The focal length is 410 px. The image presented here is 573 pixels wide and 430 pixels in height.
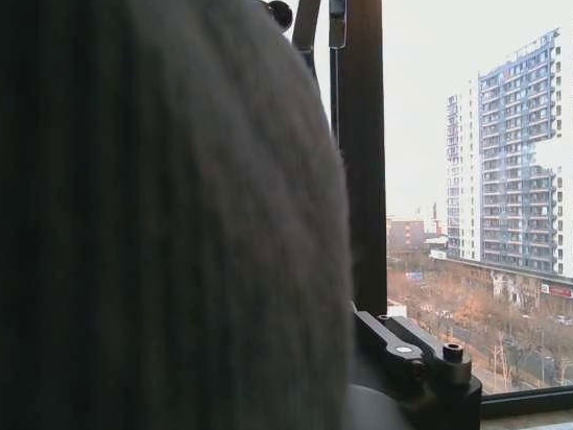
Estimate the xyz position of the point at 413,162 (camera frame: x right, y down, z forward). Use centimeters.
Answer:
(40.1, -16.7, 128.2)

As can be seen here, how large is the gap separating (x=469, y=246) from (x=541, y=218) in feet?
0.923

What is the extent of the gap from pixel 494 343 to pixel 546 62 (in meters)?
0.956

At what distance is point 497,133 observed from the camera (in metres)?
1.328

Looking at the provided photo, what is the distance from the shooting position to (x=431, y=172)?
129.4 centimetres

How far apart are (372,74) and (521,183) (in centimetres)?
62.3

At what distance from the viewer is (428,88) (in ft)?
4.196

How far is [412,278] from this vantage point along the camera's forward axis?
129.8 cm

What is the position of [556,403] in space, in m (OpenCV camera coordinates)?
(0.876, 0.611, 1.313)

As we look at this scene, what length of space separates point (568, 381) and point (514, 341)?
257 mm

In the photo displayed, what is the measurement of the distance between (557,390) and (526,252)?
466 mm

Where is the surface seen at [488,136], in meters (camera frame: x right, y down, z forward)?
(0.660, -0.258, 1.323)

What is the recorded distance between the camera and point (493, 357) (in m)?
1.353

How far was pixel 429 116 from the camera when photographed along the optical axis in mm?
1284

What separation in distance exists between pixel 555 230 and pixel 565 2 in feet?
2.498

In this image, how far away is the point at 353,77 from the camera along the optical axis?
122.8 cm

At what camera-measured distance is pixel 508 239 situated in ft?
4.428

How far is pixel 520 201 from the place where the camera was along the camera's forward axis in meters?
1.353
